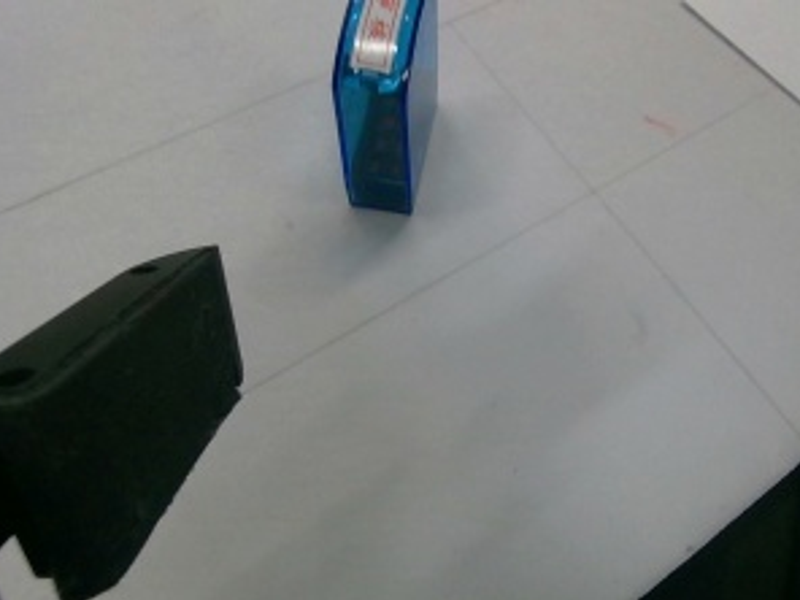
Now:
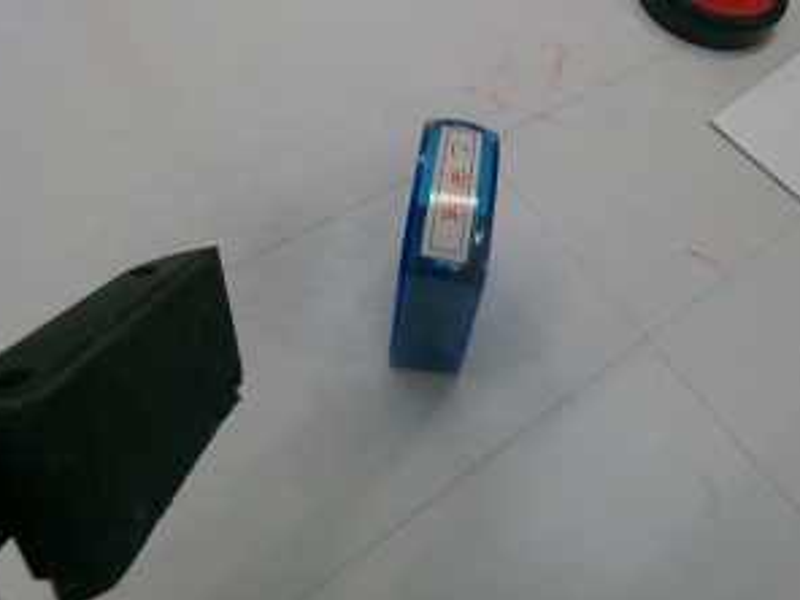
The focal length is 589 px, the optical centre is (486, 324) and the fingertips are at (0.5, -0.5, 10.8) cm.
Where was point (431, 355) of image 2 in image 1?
[382, 192]
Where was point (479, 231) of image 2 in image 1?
[403, 46]
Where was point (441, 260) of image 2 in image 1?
[368, 71]
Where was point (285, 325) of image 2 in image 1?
[259, 170]
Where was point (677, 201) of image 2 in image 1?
[639, 73]
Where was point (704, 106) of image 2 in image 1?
out of view
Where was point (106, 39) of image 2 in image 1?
out of view
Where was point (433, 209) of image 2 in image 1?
[362, 27]
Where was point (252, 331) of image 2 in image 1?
[231, 175]
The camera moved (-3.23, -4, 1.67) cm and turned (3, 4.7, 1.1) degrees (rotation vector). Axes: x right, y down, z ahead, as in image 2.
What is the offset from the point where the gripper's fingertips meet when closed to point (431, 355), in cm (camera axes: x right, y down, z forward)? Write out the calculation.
In image 1: (382, 192)
Lens distortion: small
Without the rotation = (382, 192) rotated by (-3, -4.7, -1.1) degrees = (330, 224)
Parallax in y = 224 − 355 = -131 px
Pixels from centre = 224 − 324 = -100 px
Depth = (focal length × move down − pixels from centre × move ahead) ÷ parallax = (589 × (-4) − (-100) × 1.67) ÷ (-131) = (-2356 − (-167)) ÷ (-131) = -2189 ÷ (-131) = 16.7 cm
Right of the camera = (x − centre x) × depth ÷ focal length = (431 − 486) × 16.7 ÷ 589 = -1.6 cm
Down from the camera = (y − centre y) × depth ÷ focal length = (355 − 324) × 16.7 ÷ 589 = 0.9 cm
Offset = (right, down, depth) − fingertips = (-1.6, 0.9, 16.7) − (0.5, -0.5, 10.8) = (-2.1, 1.4, 5.9) cm
Between the fingers? no
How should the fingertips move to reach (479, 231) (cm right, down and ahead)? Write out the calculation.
In image 1: (403, 46)
Lens distortion: small
Without the rotation = (403, 46) rotated by (-3, -4.7, -1.1) degrees = (351, 81)
Parallax in y = 81 − 231 = -150 px
Pixels from centre = 81 − 324 = -243 px
Depth = (focal length × move down − pixels from centre × move ahead) ÷ parallax = (589 × (-4) − (-243) × 1.67) ÷ (-150) = (-2356 − (-405.81)) ÷ (-150) = -1950.19 ÷ (-150) = 13.0 cm
Right of the camera = (x − centre x) × depth ÷ focal length = (479 − 486) × 13.0 ÷ 589 = -0.2 cm
Down from the camera = (y − centre y) × depth ÷ focal length = (231 − 324) × 13.0 ÷ 589 = -2.1 cm
Offset = (right, down, depth) − fingertips = (-0.2, -2.1, 13.0) − (0.5, -0.5, 10.8) = (-0.7, -1.6, 2.2) cm
Between the fingers? no
